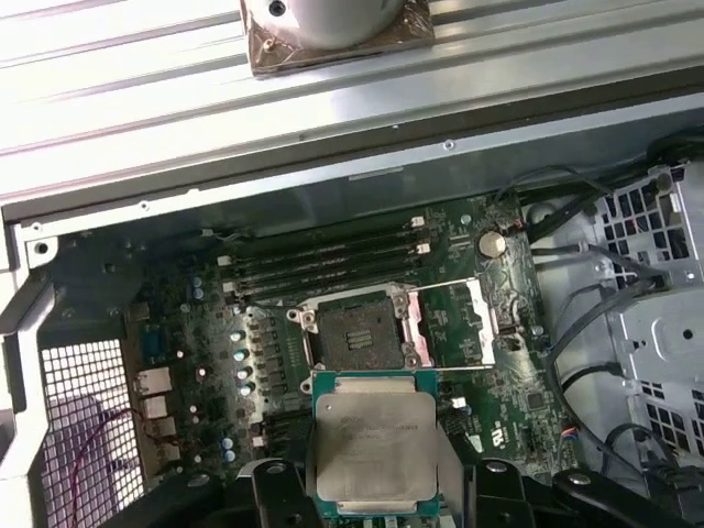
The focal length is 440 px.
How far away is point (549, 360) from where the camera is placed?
1.019ft

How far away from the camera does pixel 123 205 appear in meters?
0.194

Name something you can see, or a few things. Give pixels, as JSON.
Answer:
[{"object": "cpu cover", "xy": [483, 326]}]

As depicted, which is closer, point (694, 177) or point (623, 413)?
point (694, 177)

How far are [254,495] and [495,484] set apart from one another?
57mm

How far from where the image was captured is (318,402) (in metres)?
0.155

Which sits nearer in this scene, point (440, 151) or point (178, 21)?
point (440, 151)

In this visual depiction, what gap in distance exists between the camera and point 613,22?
365mm

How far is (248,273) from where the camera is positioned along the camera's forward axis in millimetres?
336

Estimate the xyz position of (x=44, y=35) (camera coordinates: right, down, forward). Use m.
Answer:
(-0.268, -0.205, 0.379)

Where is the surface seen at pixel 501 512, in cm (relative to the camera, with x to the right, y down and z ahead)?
(3.2, 5.2, 9.2)

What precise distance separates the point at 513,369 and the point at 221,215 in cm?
23.8

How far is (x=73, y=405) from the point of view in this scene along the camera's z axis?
243 mm

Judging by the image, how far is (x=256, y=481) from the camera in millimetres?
104

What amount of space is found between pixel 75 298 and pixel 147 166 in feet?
0.568

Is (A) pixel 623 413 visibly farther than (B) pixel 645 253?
Yes

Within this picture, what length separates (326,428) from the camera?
15.5 cm

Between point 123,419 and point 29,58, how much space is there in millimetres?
324
